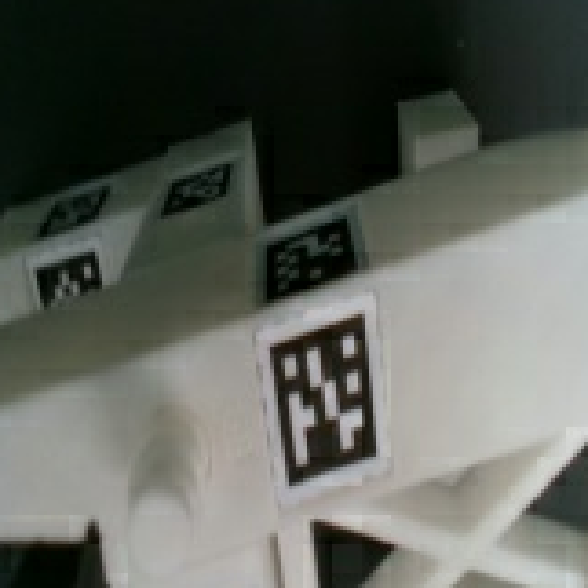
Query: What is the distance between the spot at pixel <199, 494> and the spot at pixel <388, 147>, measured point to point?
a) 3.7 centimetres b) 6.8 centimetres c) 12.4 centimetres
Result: c
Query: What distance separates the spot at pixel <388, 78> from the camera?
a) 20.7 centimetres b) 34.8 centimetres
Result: a
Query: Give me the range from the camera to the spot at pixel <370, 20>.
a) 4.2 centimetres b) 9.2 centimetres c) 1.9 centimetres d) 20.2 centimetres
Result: d
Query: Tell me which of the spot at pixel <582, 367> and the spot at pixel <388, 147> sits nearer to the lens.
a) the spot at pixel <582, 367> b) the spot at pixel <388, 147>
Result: a
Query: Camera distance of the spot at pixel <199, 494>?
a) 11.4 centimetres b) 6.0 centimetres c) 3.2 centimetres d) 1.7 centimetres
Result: a
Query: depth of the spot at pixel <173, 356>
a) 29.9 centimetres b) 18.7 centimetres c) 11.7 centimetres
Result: c
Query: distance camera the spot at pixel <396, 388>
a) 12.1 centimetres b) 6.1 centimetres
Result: a
